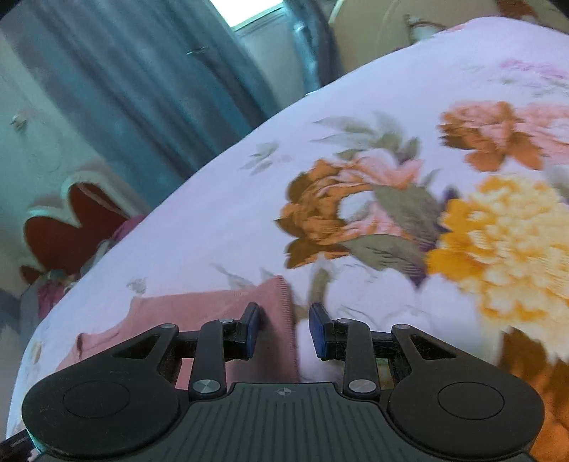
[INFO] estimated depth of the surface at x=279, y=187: 265 millimeters
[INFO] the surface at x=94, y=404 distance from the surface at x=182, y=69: 1218 millimeters
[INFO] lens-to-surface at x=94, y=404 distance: 40 millimeters
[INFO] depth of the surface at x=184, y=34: 771 millimeters
